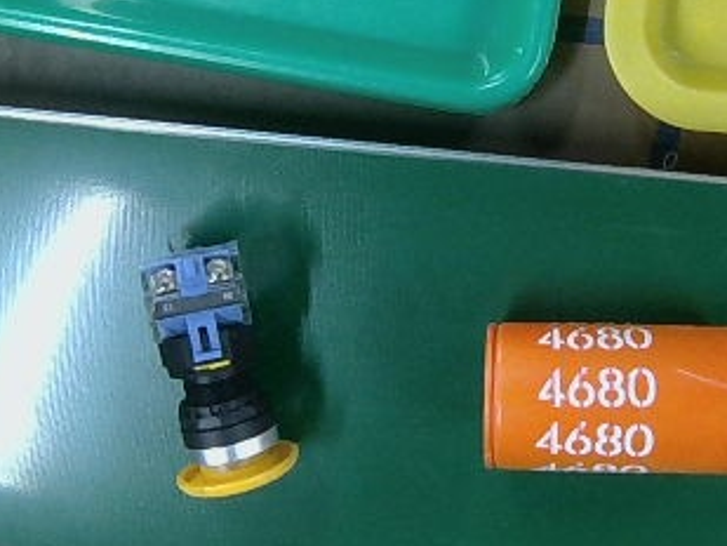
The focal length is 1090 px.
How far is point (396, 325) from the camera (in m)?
0.36
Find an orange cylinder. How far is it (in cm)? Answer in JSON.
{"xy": [584, 396], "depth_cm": 32.5}
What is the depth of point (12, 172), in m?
0.35
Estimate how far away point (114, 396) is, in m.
0.36
